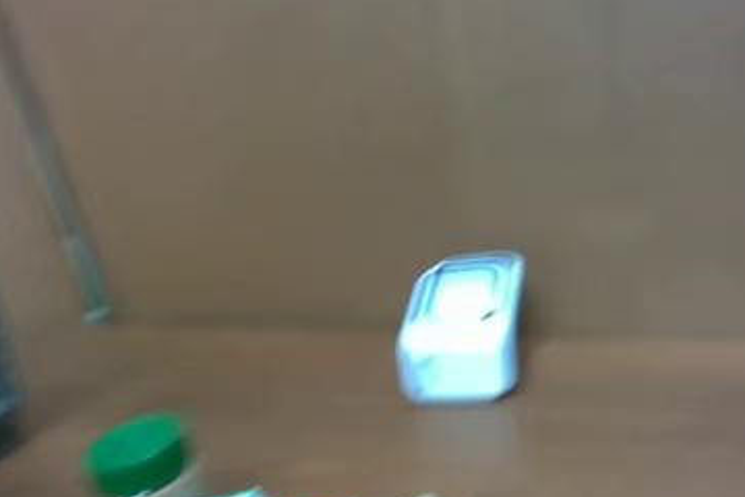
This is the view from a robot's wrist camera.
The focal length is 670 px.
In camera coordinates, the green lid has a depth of 42 cm.
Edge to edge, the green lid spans 6 cm.
